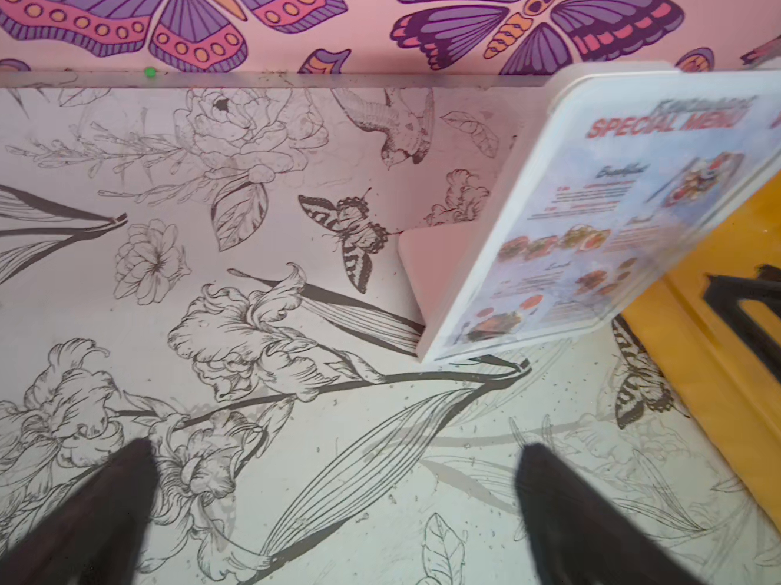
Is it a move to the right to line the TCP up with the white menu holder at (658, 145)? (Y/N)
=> Y
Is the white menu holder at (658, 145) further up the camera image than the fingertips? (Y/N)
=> Y
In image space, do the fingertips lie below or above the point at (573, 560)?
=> Above
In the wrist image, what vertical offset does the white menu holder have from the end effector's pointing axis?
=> Up 4.3 centimetres
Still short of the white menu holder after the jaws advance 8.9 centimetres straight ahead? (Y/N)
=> Y
